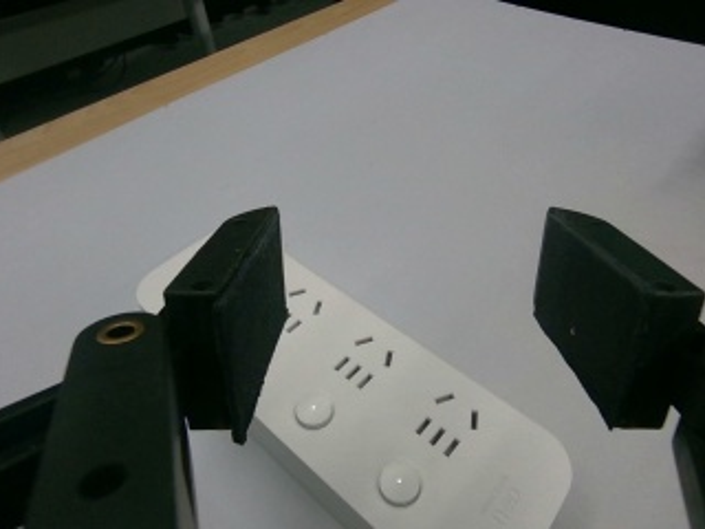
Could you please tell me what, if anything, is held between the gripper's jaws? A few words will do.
Nothing, the jaws are open
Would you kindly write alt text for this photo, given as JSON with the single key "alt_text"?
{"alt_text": "Open black gripper jaws above a white power strip with sockets and round buttons"}
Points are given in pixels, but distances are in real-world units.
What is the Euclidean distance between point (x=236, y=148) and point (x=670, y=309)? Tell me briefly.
I'd say 35.1 cm.
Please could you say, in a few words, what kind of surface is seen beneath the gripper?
A plain, pale grey or white tabletop
